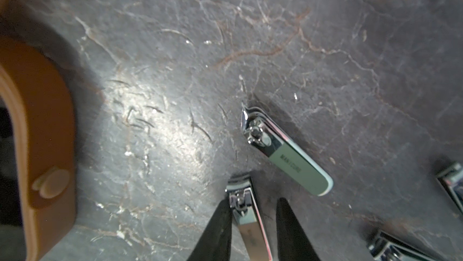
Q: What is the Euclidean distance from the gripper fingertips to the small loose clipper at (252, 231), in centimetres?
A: The gap is 0.8 cm.
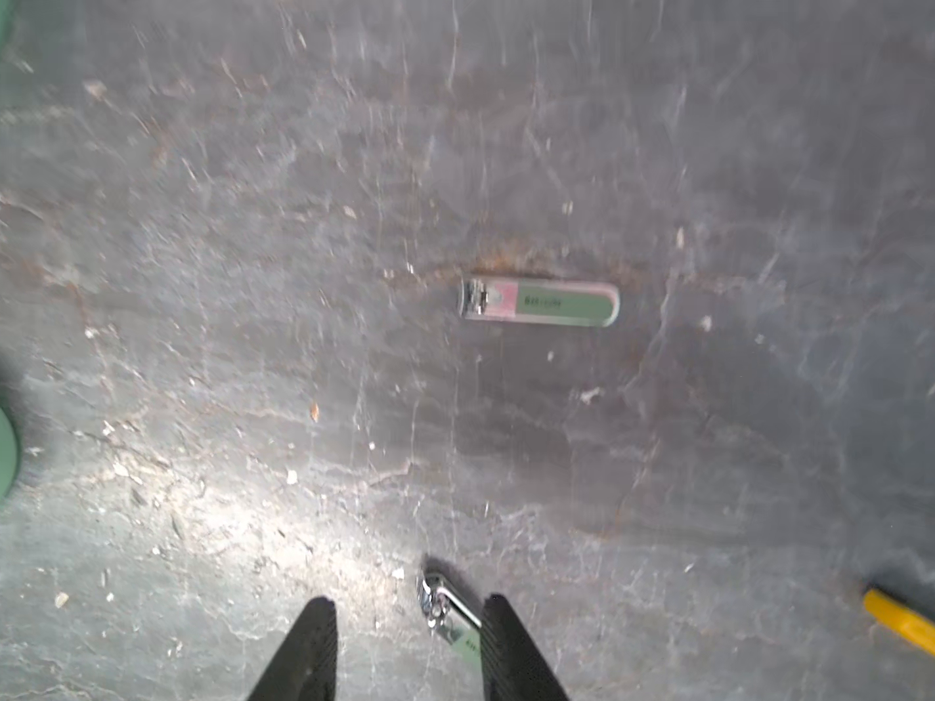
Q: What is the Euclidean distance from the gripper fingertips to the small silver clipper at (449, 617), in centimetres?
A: The gap is 8.5 cm.
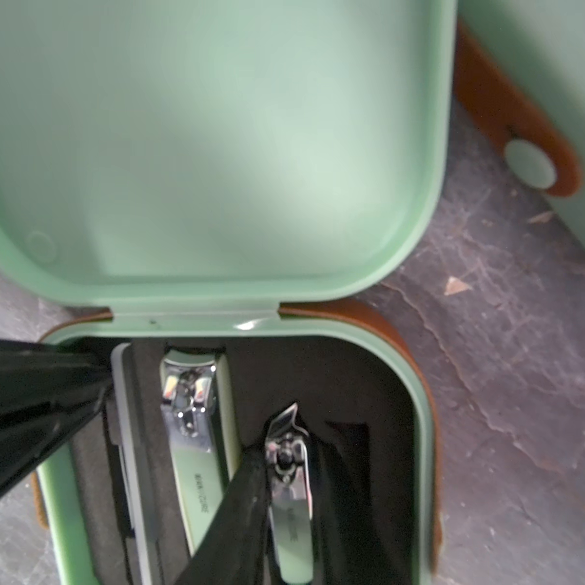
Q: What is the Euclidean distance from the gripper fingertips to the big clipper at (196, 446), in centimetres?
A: The gap is 3.0 cm.
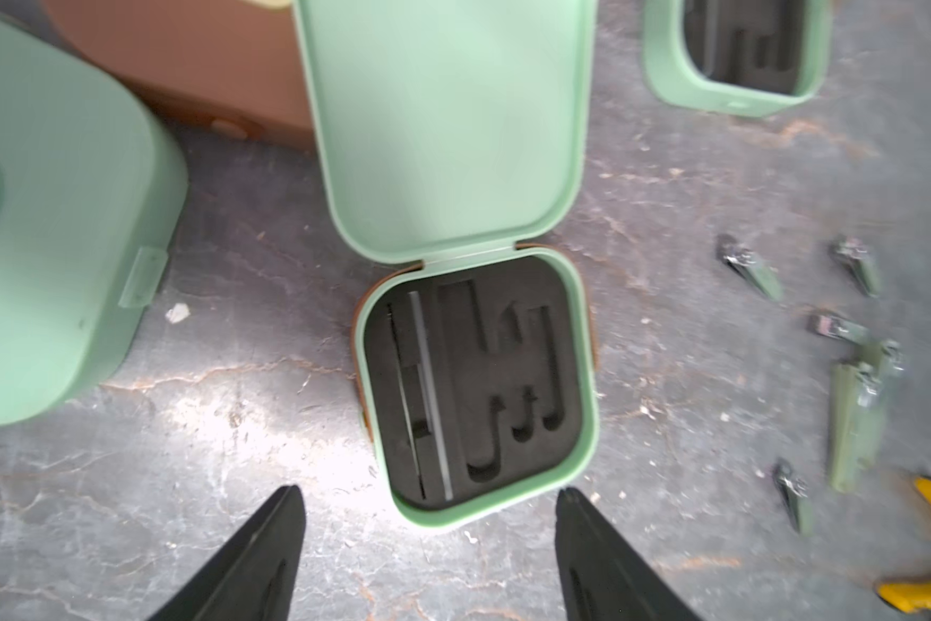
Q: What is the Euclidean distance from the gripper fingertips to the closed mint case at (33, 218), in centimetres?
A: The gap is 13.7 cm.
